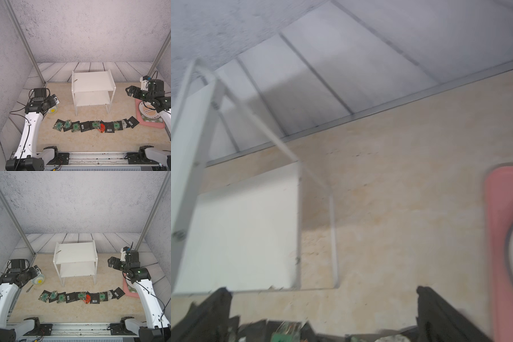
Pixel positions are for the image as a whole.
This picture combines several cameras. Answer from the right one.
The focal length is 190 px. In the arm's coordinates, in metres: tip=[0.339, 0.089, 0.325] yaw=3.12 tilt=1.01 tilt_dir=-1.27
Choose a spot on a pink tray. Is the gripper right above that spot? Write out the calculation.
Pink tray: pixel (499, 207)
Going straight down, the gripper lands at: (402, 288)
Error right in the picture: about 0.175 m
Error up in the picture: about 0.117 m
Picture right, in the arm's axes = (cos(yaw), sin(yaw)) = (cos(3.12), sin(3.12)) = (-1.000, 0.022)
Picture up, in the arm's axes = (-sin(yaw), cos(yaw)) = (-0.022, -1.000)
Move = error right * picture right + error up * picture up = 0.175 * (-1.000, 0.022) + 0.117 * (-0.022, -1.000) = (-0.178, -0.113) m
Target = tip + move = (0.339, 0.089) + (-0.178, -0.113) = (0.161, -0.024) m
Length of the move = sqrt((-0.178)^2 + (-0.113)^2) = 0.211 m
Lined up (within 0.02 m)? 0.211 >= 0.02, so no
